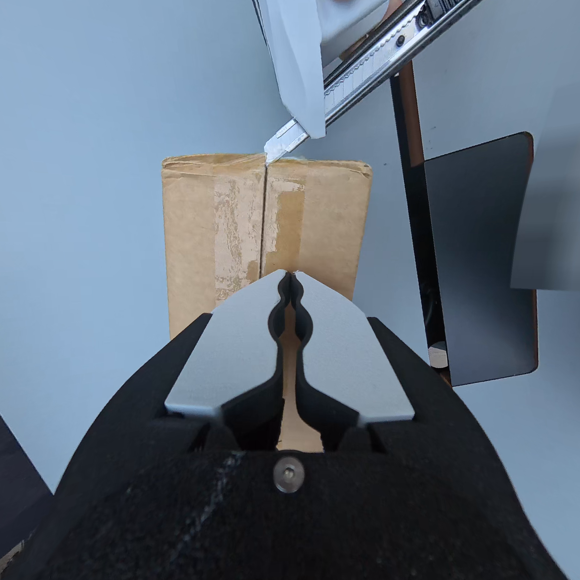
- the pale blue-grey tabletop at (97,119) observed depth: 0.260 meters.
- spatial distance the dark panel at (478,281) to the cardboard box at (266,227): 0.253 meters.
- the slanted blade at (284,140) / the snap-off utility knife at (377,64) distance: 0.049 meters.
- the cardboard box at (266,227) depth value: 0.140 meters.
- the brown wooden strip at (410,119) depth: 0.243 meters.
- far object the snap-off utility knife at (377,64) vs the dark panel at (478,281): The dark panel.
